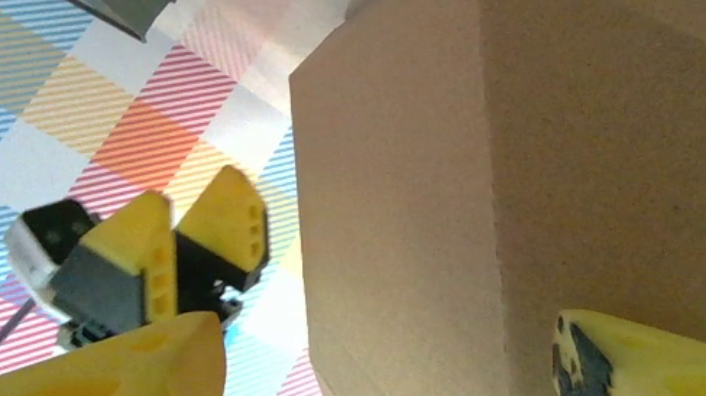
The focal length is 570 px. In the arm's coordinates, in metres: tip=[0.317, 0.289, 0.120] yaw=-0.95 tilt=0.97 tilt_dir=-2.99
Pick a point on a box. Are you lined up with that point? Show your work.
Box: at (514, 142)
Where the gripper would land if lowered straight down: (505, 141)
Error right in the picture ~ 0.002 m
Error up in the picture ~ 0.003 m
Picture right, in the arm's axes = (cos(yaw), sin(yaw)) = (cos(-0.95), sin(-0.95)) = (0.582, -0.813)
Picture up, in the arm's axes = (-sin(yaw), cos(yaw)) = (0.813, 0.582)
Move = error right * picture right + error up * picture up = 0.002 * (0.582, -0.813) + 0.003 * (0.813, 0.582) = (0.004, 0.000) m
New position = tip + move = (0.317, 0.289) + (0.004, 0.000) = (0.321, 0.289) m
Distance to move = sqrt(0.004**2 + 0.000**2) = 0.004 m
Lined up (within 0.02 m)? 0.004 < 0.02, so yes
